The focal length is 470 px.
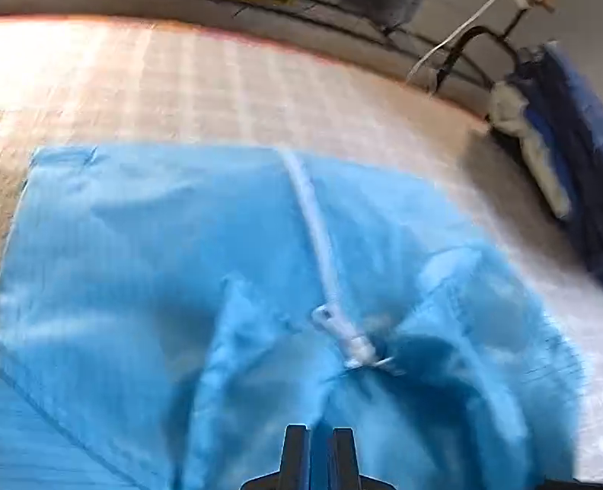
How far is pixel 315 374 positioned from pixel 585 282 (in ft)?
1.407

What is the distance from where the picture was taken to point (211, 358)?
18.2cm

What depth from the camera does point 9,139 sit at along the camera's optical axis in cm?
28.8

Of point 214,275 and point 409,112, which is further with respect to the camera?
point 409,112

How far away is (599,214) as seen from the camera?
1.428 feet

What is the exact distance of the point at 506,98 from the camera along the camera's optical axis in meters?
0.586

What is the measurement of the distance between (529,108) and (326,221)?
1.385 feet

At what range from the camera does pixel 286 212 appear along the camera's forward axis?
258 millimetres

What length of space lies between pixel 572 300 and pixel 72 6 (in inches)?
42.56

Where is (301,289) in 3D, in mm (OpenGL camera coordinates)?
(0, -22, -230)

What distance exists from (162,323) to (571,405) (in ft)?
0.700

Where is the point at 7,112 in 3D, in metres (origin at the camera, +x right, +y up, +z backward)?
(-0.229, 0.115, -0.308)

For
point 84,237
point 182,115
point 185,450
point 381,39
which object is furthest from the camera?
point 381,39

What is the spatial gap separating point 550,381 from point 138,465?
0.697ft

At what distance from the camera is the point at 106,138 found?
323mm

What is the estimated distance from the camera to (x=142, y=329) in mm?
190

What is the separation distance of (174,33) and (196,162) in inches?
12.30

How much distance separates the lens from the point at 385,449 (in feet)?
0.619

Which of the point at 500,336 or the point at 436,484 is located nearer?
the point at 436,484

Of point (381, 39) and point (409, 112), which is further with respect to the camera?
point (381, 39)

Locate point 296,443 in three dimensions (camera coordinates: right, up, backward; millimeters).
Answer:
(-1, -46, -103)

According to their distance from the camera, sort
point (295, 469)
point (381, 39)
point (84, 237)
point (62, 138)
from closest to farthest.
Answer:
1. point (295, 469)
2. point (84, 237)
3. point (62, 138)
4. point (381, 39)

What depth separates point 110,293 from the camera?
0.195 m
